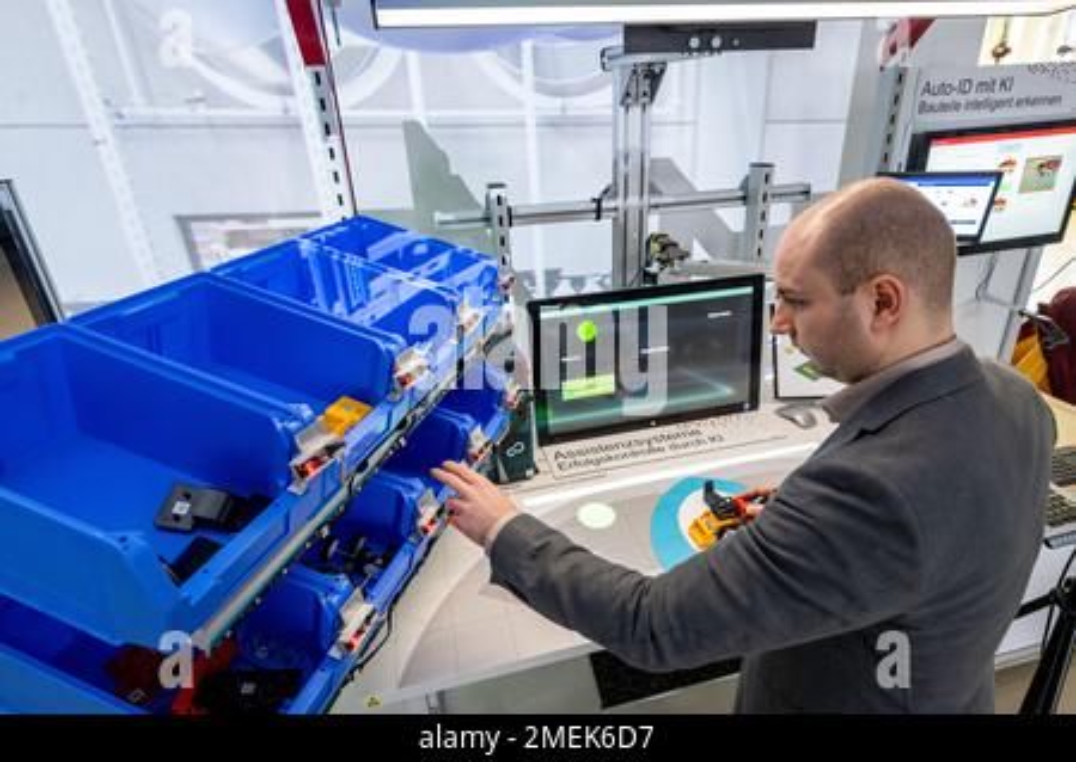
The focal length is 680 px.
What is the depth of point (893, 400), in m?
0.79
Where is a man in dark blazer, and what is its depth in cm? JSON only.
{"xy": [850, 514], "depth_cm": 72.7}
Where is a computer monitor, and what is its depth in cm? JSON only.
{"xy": [646, 357], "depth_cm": 142.7}
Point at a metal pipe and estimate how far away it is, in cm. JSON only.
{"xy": [610, 206], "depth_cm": 149.2}
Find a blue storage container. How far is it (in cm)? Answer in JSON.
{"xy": [264, 349], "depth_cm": 97.9}
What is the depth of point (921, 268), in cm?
76.1
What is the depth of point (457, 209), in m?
1.45
